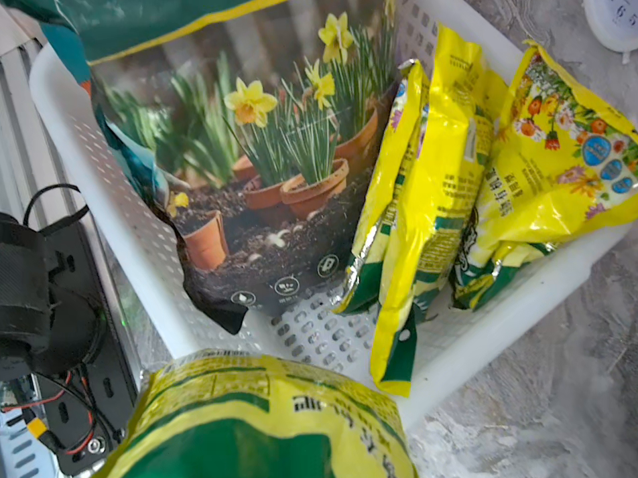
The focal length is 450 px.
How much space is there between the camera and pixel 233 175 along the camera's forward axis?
234mm

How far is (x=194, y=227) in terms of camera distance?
9.67 inches

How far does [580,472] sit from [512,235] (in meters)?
0.172

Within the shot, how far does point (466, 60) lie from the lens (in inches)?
8.71

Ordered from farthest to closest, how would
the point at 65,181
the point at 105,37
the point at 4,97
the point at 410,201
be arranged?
the point at 4,97 → the point at 65,181 → the point at 410,201 → the point at 105,37

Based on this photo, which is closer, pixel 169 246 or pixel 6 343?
pixel 6 343

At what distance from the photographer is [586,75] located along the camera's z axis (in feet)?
1.297

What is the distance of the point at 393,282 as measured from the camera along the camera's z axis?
22.4 cm

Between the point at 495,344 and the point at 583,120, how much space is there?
11.4 cm

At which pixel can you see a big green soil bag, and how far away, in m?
[246, 120], 0.221 m

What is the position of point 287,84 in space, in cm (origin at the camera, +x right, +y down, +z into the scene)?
(-1.6, -6.8, 22.0)

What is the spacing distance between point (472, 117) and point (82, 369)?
1.059 feet

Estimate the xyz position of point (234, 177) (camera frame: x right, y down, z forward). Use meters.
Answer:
(-0.044, -0.029, 0.234)

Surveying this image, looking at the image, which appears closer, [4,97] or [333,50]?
[333,50]

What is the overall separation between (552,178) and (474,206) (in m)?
0.045

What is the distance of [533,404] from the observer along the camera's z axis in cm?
31.2

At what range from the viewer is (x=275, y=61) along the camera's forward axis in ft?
0.698

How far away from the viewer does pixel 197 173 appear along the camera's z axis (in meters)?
0.227
